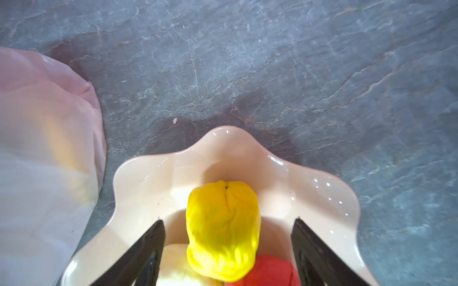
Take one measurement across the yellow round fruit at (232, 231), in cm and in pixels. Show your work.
True size: about 5.5 cm
Endpoints: (187, 231), (259, 231)
Apparent size = 259 - 187 = 72 px
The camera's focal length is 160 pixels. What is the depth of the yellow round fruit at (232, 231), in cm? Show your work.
Depth = focal length * true size / apparent size = 160 * 5.5 / 72 = 12.2 cm
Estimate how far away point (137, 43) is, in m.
0.238
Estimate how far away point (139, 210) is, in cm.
16.1
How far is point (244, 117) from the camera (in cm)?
20.3
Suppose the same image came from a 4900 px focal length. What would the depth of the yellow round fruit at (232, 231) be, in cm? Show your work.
Depth = focal length * true size / apparent size = 4900 * 5.5 / 72 = 374.3 cm
